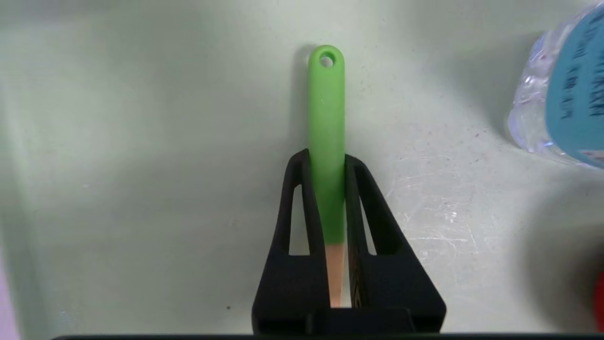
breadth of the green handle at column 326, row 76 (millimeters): 14
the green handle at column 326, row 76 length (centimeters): 8
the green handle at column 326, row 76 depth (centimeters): 12
